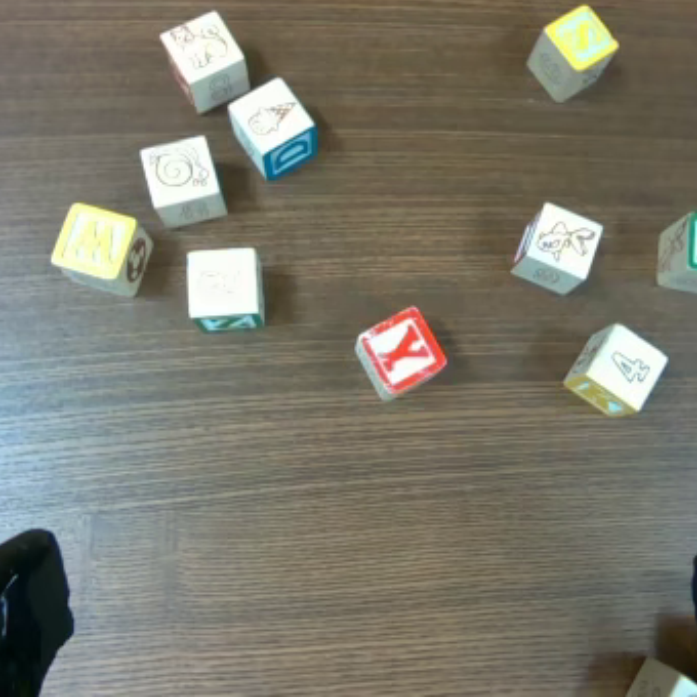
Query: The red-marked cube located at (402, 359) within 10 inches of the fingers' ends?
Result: yes
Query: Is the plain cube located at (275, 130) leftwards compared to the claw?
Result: yes
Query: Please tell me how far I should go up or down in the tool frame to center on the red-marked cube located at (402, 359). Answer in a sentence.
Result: Shift 2.6 inches down.
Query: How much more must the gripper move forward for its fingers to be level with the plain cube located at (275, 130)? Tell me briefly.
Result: Roughly 9.8 inches ahead of the tips.
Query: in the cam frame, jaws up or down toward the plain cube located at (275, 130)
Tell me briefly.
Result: Up, in the camera frame.
